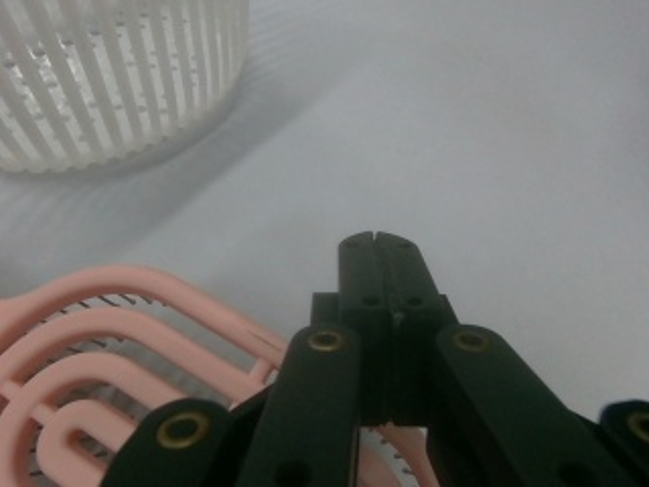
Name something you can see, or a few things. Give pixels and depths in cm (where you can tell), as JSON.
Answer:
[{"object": "pink hairbrush", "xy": [53, 356]}, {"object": "white slatted basket", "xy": [71, 82], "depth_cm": 11.7}]

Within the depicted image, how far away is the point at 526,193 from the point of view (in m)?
0.184

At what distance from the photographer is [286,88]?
7.45 inches

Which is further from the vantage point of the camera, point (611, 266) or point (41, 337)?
point (611, 266)

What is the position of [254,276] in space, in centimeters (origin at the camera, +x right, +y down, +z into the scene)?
(-2.3, 1.1, 14.3)

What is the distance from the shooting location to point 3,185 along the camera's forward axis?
5.64 inches

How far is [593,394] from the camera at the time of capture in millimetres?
143

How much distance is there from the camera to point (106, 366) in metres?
0.086

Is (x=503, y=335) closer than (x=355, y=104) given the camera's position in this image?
Yes

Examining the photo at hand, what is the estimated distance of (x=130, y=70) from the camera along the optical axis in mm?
130

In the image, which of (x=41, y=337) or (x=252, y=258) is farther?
(x=252, y=258)

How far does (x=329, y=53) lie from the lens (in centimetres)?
20.6

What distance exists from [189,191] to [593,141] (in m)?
0.188

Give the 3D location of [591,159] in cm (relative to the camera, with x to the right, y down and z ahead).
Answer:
(12.4, -3.9, 20.2)

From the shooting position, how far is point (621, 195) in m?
0.194

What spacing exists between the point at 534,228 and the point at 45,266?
17.4 centimetres

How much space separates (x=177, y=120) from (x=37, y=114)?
42 millimetres

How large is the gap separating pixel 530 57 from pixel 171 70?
0.192 m
